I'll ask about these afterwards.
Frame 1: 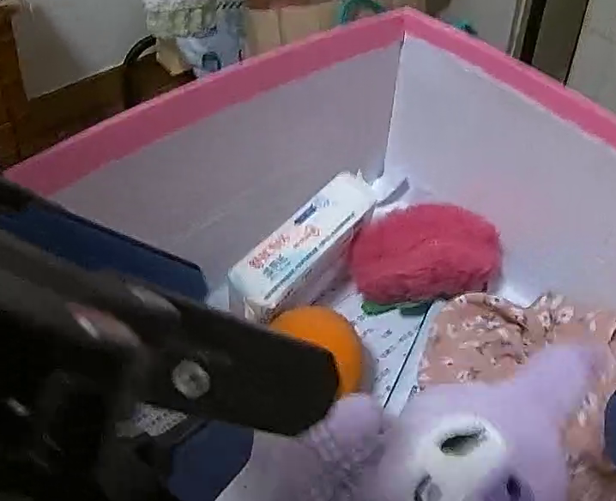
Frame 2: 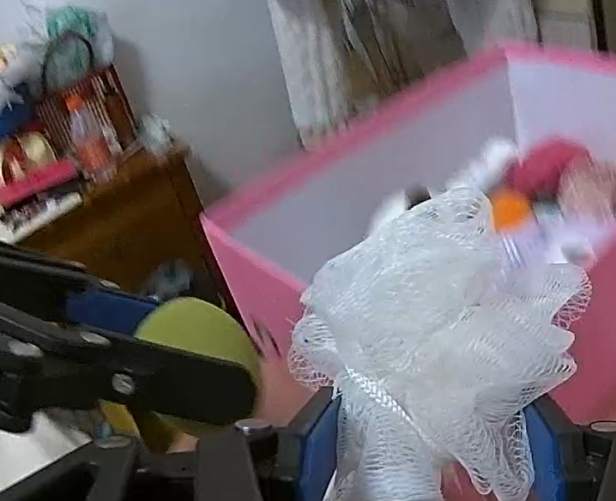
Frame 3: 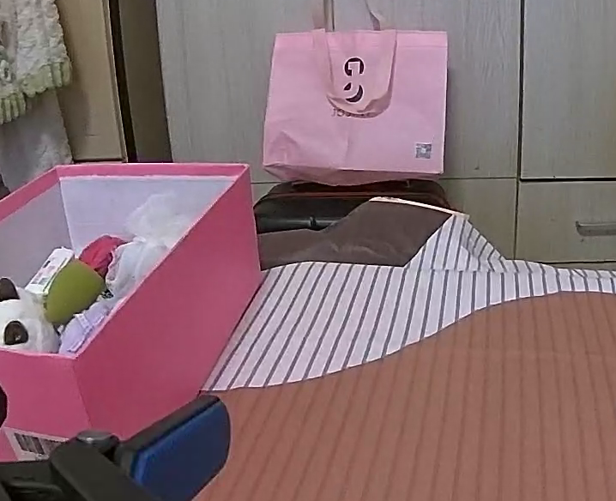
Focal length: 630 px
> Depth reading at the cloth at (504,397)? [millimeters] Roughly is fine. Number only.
400
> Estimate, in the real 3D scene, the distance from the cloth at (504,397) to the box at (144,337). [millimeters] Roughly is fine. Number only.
231
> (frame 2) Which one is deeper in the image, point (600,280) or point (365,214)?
point (365,214)
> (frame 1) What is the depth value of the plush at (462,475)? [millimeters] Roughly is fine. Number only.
164
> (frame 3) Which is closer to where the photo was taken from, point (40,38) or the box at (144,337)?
box at (144,337)
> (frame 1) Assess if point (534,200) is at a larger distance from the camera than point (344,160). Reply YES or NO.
NO.
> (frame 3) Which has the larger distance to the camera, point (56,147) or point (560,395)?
point (56,147)
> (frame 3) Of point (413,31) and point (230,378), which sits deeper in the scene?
point (413,31)
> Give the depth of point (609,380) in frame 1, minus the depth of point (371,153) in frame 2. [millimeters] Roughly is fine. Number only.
-233
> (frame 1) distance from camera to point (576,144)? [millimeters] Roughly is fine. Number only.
226
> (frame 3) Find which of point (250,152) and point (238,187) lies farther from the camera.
point (250,152)
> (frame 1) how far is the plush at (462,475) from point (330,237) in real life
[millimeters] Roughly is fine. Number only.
122
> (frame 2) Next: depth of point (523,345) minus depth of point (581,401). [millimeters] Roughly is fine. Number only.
-148
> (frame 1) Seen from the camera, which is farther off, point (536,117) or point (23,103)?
point (23,103)
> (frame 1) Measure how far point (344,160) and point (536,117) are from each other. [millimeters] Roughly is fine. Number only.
95
